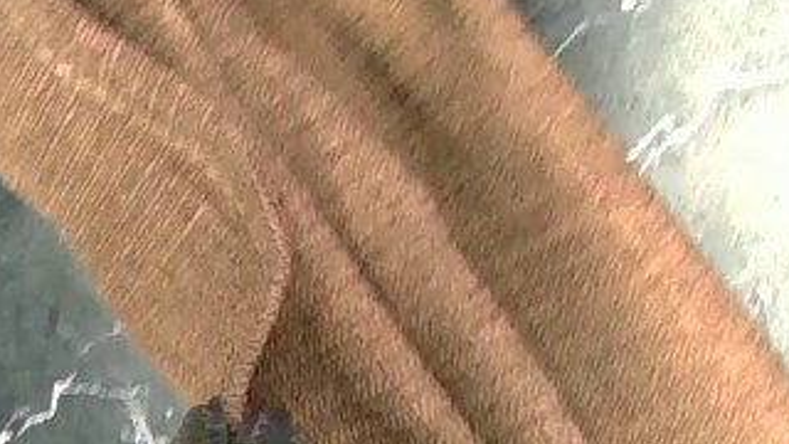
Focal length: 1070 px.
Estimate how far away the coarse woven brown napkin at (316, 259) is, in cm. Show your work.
Physical span ≈ 8.2 cm
Edges: (176, 383), (546, 57)
Span in the image = √((546 − 176)² + (383 − 57)²) = 493 px
Distance = focal length × physical span / span in the image = 1070 × 8.2 / 493 = 17.8 cm
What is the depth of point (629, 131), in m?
0.18
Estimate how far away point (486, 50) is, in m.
0.17
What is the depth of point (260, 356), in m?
0.18
